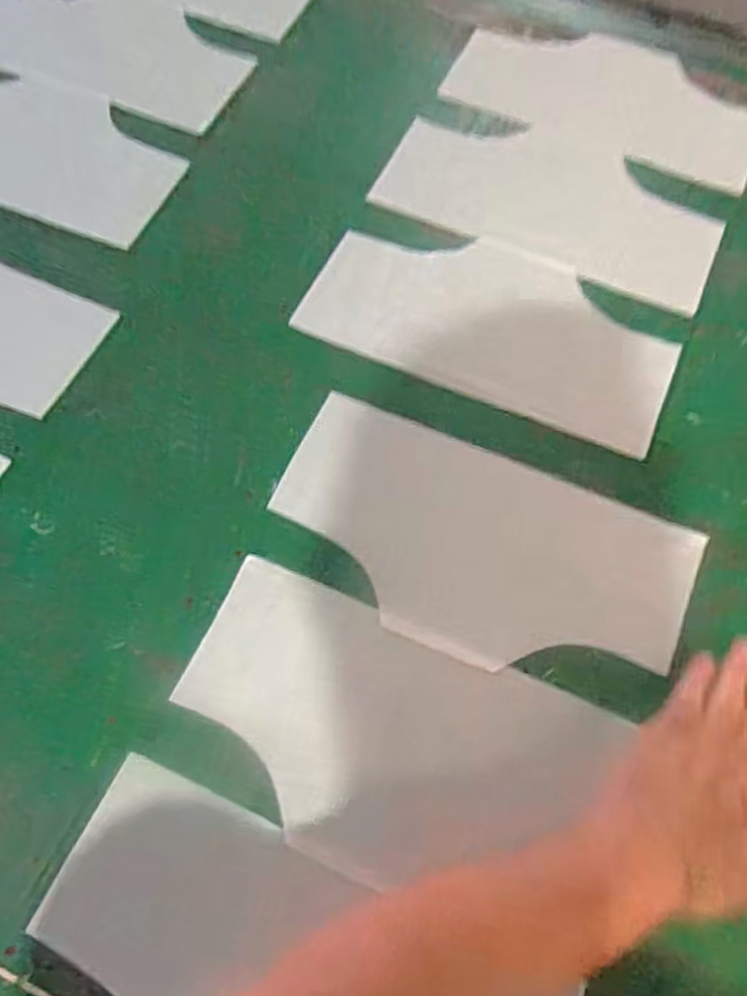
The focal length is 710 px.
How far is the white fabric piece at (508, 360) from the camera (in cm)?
63.1
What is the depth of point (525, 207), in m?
0.691
